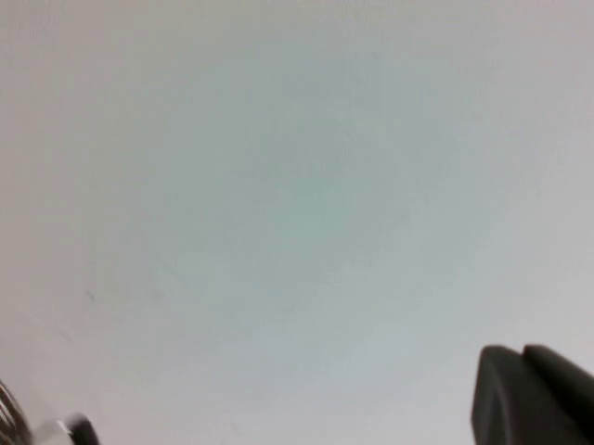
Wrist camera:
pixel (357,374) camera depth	16.5 inches
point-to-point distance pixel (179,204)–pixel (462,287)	8.1 inches
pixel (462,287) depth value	15.6 inches
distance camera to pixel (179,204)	15.2 inches
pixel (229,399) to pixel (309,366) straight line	2.6 inches
